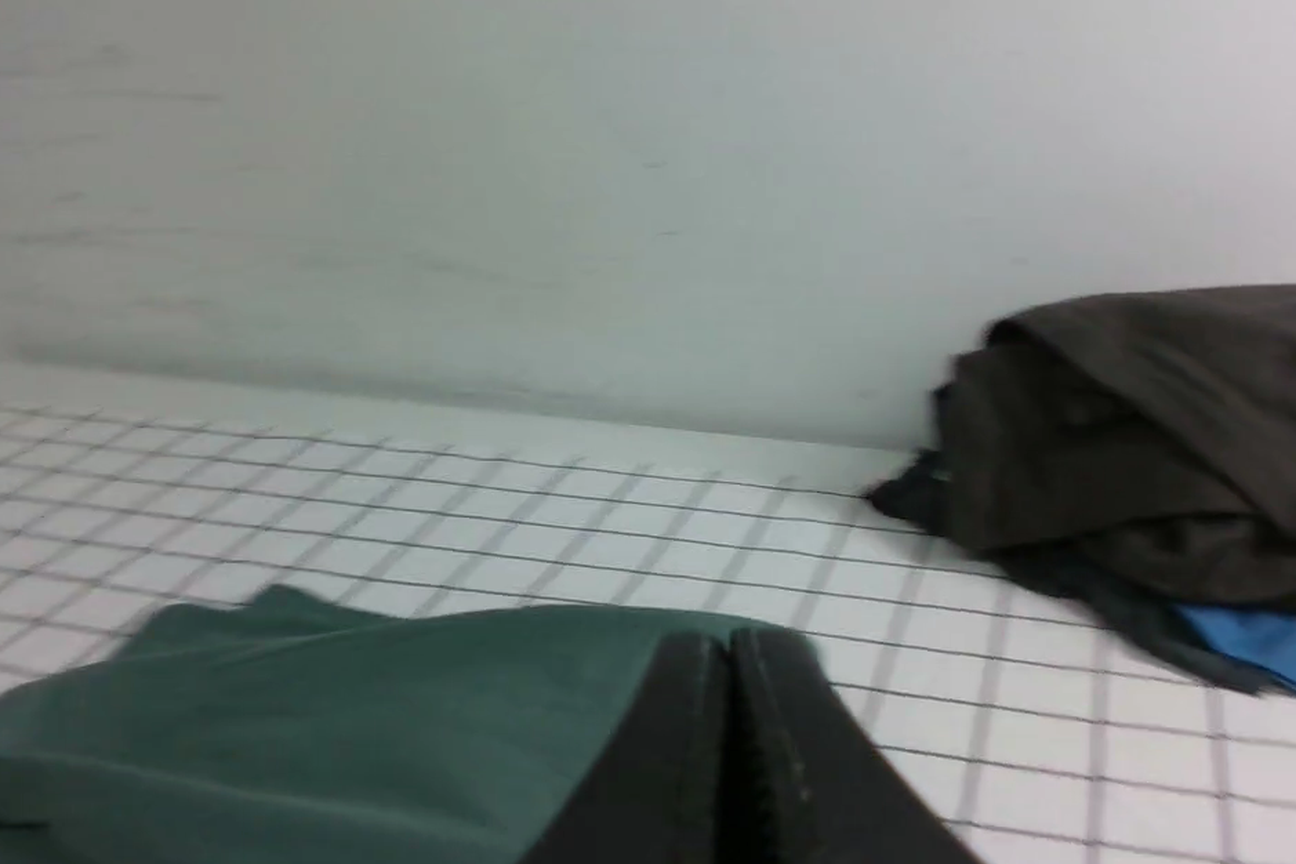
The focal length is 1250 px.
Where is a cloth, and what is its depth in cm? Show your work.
Pixel: (1273, 440)
Edge pixels: (1238, 605), (1250, 288)
Size in the image = sqrt((1250 - 1238)**2 + (605 - 288)**2) = 317 px
Real size ~ 16.5 cm
Distance from the camera = focal length * real size / size in the image = 1250 * 16.5 / 317 = 65.1 cm
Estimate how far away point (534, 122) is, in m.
0.850
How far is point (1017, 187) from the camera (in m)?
0.762
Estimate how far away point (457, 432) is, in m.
0.859
